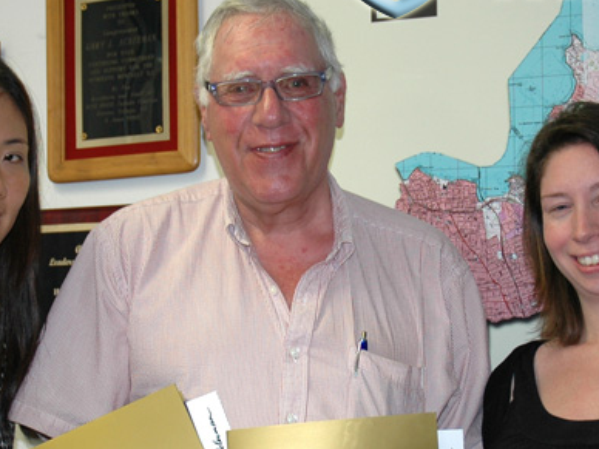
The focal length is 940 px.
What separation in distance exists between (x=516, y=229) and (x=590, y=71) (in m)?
0.36

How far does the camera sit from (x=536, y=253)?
67.1 inches

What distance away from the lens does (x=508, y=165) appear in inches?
79.9

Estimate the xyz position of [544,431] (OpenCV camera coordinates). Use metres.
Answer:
(0.39, 0.33, 1.48)

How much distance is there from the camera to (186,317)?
156 centimetres

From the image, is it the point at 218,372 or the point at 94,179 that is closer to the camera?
the point at 218,372

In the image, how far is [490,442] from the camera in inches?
63.2

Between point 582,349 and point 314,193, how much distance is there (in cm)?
54

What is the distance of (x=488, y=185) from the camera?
2.04 metres

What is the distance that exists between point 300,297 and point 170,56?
98 centimetres

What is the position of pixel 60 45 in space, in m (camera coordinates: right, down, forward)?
(-0.61, -0.46, 2.47)

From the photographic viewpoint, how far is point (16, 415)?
1516mm

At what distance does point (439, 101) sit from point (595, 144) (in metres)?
0.57

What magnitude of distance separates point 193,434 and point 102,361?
1.07ft

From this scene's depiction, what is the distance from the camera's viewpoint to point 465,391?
5.42 ft

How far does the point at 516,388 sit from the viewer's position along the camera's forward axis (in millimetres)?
1603

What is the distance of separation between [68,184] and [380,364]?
123cm

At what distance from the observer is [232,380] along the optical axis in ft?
4.95

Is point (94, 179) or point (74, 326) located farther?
point (94, 179)

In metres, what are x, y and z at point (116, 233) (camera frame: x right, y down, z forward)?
(-0.32, 0.02, 1.64)

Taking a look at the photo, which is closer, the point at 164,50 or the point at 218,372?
the point at 218,372
